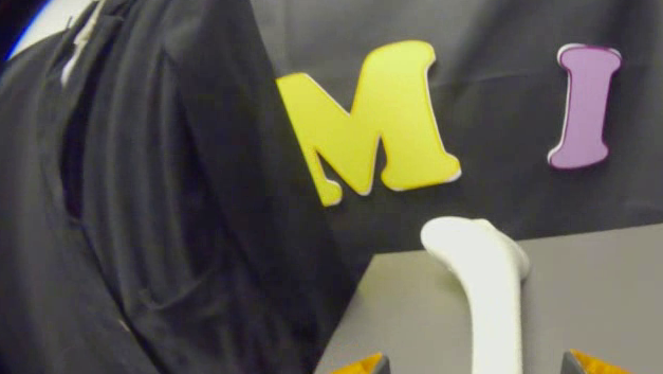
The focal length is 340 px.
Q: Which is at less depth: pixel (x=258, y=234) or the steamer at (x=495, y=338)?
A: The nearer to the camera, of pixel (x=258, y=234) and the steamer at (x=495, y=338), is the steamer at (x=495, y=338).
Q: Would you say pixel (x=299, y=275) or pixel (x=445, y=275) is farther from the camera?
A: Ranking pixel (x=299, y=275) and pixel (x=445, y=275) by depth, the farther comes out as pixel (x=445, y=275).
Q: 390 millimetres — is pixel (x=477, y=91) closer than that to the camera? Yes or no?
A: no
